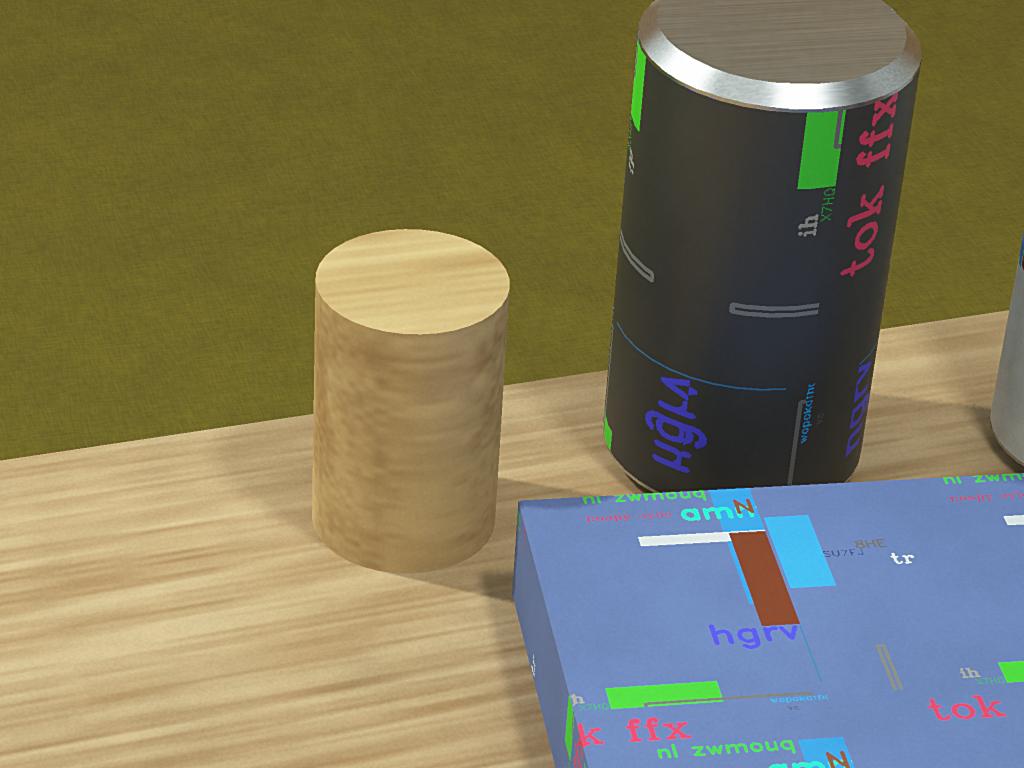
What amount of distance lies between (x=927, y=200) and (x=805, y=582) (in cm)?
175.4

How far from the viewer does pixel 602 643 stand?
23.67 inches

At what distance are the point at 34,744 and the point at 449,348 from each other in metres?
0.127

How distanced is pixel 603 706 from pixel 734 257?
0.117 m

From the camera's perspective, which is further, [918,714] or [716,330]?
[716,330]

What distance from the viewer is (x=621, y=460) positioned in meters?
0.695

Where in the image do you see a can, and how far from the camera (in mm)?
(756, 239), 638 mm

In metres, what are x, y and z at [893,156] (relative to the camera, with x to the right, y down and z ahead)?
(0.088, -0.053, 0.641)

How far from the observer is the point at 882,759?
22.65 inches

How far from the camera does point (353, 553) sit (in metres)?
0.664

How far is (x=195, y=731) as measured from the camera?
0.614 meters

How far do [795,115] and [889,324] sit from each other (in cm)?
157.9

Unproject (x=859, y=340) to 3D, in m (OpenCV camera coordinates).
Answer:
(0.084, -0.010, 0.667)

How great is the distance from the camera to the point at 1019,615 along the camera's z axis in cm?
61.7

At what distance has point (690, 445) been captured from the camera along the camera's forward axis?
0.675m

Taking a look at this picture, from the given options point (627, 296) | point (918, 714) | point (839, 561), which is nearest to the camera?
point (918, 714)

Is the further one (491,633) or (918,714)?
(491,633)

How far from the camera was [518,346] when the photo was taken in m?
2.128
